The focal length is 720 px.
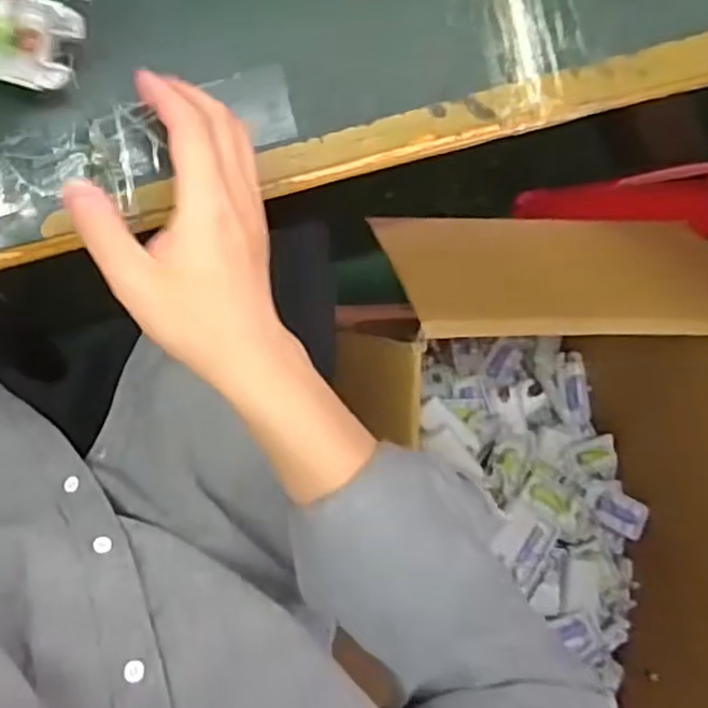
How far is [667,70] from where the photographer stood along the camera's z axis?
1.576ft

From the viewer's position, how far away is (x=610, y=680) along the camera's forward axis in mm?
1054

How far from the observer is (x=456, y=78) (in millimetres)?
442

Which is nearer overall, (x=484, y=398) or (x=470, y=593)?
(x=470, y=593)

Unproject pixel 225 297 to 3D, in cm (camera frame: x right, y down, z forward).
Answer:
(-6.4, -2.8, 33.6)

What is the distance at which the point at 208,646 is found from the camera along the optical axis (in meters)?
0.415

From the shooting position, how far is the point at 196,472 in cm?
49.7

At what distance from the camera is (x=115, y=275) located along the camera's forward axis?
1.065 feet

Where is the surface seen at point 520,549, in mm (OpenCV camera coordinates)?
(179, 223, 974)

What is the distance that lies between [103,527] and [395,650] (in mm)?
182

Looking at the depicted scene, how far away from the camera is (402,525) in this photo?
0.380m

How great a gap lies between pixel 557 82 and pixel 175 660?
404 millimetres

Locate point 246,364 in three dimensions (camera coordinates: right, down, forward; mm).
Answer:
(-56, 3, 350)

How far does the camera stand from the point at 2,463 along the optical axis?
18.43 inches

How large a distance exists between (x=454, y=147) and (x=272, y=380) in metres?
0.195

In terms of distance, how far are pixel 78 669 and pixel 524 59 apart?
43.7cm

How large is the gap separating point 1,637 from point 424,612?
232 mm

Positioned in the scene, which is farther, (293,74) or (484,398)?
(484,398)

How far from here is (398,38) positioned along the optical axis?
0.429m

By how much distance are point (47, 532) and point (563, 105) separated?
41.1cm
